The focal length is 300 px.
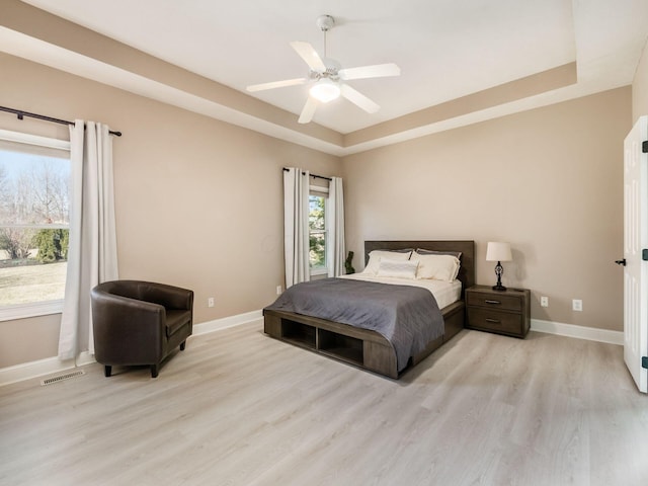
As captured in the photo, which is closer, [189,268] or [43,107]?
[43,107]

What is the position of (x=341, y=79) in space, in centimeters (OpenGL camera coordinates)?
(14, 129, -239)

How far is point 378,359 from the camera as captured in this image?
2576 mm

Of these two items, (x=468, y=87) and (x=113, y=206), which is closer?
(x=113, y=206)

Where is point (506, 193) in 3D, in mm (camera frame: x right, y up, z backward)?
(2330, 626, -3855)

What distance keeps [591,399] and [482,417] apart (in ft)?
2.90

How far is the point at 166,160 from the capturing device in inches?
135

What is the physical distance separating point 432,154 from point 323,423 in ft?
12.8

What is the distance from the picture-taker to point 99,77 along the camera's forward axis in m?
2.88

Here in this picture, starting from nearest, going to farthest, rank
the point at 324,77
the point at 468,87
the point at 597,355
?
the point at 324,77, the point at 597,355, the point at 468,87

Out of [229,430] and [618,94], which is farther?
[618,94]

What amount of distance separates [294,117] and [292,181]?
2.97 ft

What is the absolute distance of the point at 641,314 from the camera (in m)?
2.17

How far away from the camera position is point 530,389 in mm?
2307

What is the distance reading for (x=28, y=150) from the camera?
263cm

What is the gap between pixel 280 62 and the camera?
10.1 ft

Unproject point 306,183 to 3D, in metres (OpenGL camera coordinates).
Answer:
(-0.28, 0.95, -4.85)

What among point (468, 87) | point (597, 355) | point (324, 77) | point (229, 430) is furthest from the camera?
point (468, 87)

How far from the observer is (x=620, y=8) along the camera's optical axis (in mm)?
2051

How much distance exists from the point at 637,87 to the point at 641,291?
6.61 ft

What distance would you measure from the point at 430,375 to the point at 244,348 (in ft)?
6.14

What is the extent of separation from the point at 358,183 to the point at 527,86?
2729 millimetres

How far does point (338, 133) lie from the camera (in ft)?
16.8
